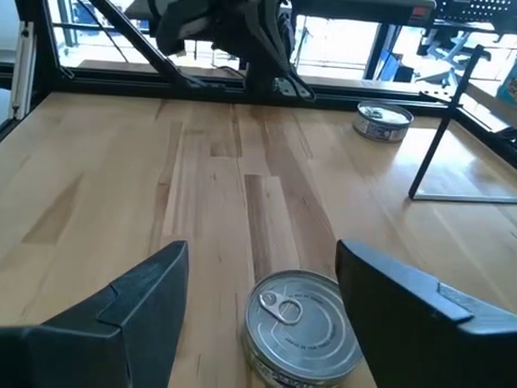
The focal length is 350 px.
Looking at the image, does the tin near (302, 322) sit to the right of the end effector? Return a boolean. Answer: true
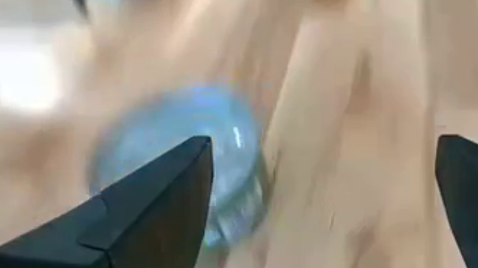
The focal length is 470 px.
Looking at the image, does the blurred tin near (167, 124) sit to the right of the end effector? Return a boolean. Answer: false
